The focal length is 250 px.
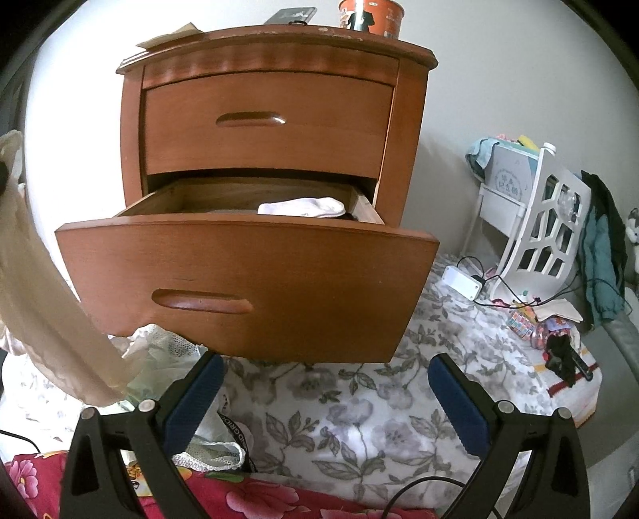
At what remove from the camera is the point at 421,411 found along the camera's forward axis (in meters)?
0.316

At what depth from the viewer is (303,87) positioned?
251 mm

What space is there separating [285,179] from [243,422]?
0.413m

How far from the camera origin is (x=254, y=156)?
0.996 ft

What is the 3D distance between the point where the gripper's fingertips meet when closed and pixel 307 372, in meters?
0.259

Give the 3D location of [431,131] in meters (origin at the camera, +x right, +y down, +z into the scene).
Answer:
(0.324, -0.450, 0.588)

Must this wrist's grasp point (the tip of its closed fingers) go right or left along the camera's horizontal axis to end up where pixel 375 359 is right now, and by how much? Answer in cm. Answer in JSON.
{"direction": "right", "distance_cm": 5.3}

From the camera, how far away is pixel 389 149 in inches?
11.88

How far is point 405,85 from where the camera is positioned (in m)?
0.245

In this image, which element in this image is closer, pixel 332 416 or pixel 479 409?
pixel 479 409

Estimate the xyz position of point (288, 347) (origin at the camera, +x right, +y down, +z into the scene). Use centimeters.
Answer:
(-3.3, 6.3, 22.6)

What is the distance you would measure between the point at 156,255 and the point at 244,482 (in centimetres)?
21.1

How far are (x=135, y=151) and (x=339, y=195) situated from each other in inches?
14.91

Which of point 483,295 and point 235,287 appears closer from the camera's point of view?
point 235,287

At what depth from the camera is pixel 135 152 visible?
262 millimetres

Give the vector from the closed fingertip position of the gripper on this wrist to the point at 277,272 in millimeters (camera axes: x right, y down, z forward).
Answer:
(-35, -43, 50)

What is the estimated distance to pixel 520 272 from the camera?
548 mm

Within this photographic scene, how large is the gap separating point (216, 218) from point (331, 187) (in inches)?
12.93

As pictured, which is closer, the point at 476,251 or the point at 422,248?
the point at 422,248

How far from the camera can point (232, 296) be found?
7.51 inches

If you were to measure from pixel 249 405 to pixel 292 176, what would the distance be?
1.309 feet

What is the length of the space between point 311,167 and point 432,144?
52.0 cm

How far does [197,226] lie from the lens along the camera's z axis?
15.4 cm

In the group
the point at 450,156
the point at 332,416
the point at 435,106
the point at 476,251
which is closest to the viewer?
the point at 332,416

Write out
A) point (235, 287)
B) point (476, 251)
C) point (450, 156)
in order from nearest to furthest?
1. point (235, 287)
2. point (450, 156)
3. point (476, 251)

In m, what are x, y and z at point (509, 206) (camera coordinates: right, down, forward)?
(0.548, -0.221, 0.549)

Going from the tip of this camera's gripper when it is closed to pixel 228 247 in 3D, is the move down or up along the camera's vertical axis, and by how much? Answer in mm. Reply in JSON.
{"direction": "up", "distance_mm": 60}
